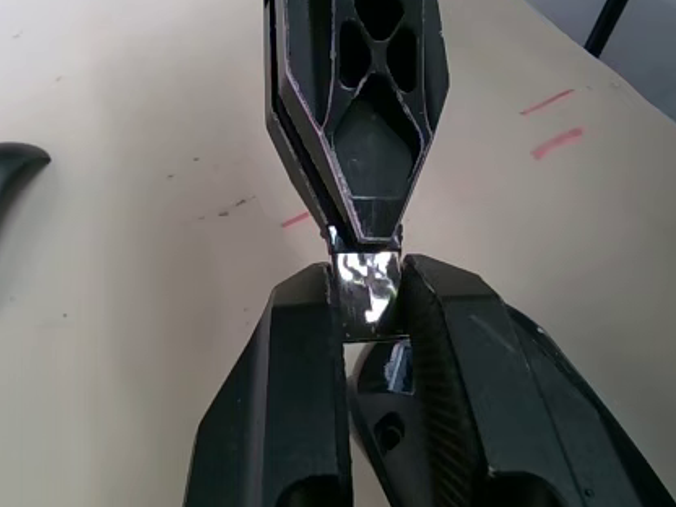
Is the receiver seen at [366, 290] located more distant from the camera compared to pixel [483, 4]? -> no
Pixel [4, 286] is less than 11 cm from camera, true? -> no
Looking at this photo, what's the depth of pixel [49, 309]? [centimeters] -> 25.6 cm
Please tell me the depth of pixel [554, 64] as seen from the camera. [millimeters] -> 255 mm
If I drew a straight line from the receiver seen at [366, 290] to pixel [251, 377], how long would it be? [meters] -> 0.027 m
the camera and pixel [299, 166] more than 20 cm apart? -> no
